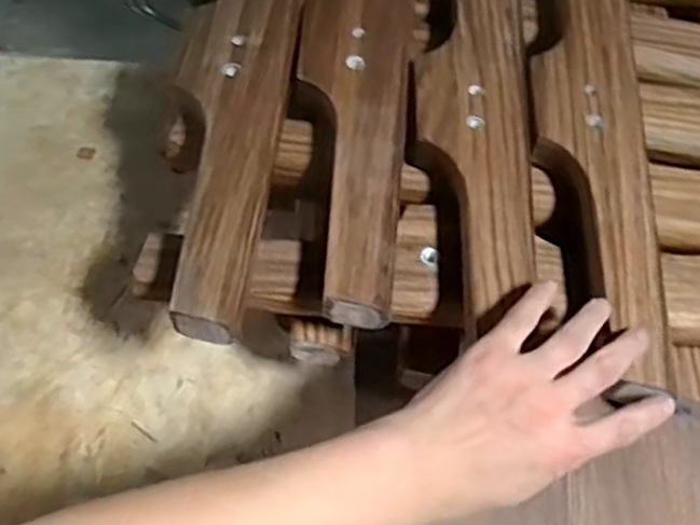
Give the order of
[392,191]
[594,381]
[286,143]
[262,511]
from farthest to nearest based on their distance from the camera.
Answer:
[286,143] → [392,191] → [594,381] → [262,511]

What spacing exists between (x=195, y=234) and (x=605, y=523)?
37.0 centimetres

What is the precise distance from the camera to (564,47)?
0.612 meters

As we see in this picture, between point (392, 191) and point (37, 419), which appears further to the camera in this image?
point (37, 419)

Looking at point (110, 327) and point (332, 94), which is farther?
point (110, 327)

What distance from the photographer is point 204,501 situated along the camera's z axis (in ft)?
1.195

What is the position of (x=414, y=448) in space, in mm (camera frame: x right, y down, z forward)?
(34, 98, 410)

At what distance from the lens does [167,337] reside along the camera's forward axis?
0.681 metres

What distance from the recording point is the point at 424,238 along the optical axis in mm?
564

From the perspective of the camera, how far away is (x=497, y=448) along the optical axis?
420mm

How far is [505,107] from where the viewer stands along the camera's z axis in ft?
1.897

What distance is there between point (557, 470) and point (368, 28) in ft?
1.224

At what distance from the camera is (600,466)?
60.1 cm

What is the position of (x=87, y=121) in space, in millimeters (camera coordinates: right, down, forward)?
(-272, -147, 799)

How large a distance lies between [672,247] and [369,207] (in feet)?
0.760

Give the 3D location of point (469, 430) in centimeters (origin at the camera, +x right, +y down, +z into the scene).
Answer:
(6.6, 9.1, 42.2)

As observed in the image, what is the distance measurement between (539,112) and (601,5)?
0.463 ft

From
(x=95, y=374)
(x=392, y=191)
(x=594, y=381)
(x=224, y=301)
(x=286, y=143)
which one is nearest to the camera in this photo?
(x=594, y=381)

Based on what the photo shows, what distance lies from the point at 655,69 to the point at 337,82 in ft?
0.976

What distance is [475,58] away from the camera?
60.3 centimetres

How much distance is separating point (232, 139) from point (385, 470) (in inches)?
10.44

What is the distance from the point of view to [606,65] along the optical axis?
1.979 ft

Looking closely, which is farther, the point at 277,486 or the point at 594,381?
the point at 594,381
